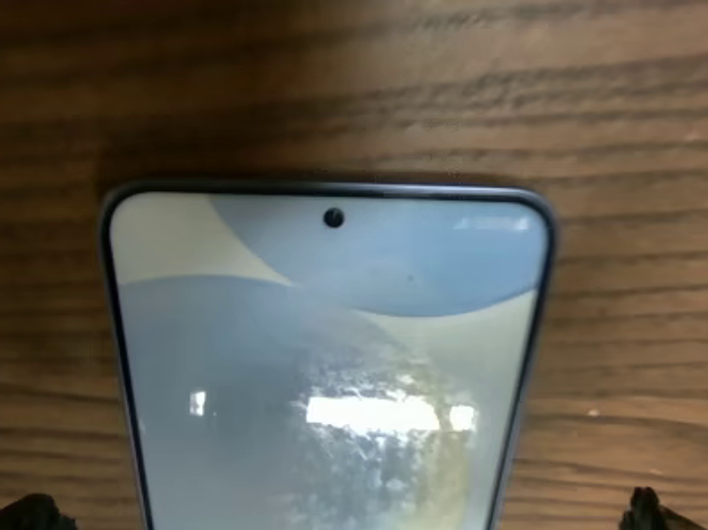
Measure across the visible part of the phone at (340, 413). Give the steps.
Physical size ≈ 7.5 cm
Edge pixels: (128, 413), (517, 413)
Size in the image = 517 − 128 = 389 px
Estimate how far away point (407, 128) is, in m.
0.097
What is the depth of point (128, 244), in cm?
9.5
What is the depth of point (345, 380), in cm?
10.9
